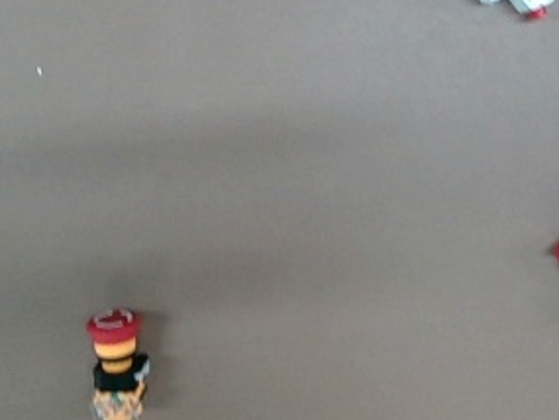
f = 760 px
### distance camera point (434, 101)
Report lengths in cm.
~54.1 centimetres

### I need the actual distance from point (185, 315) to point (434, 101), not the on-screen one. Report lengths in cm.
~24.5 centimetres

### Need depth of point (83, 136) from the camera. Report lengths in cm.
~56.9 centimetres

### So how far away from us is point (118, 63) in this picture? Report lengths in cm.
~55.7 centimetres

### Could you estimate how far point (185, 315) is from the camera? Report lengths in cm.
~58.7 centimetres

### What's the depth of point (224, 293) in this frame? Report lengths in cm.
~58.1 centimetres

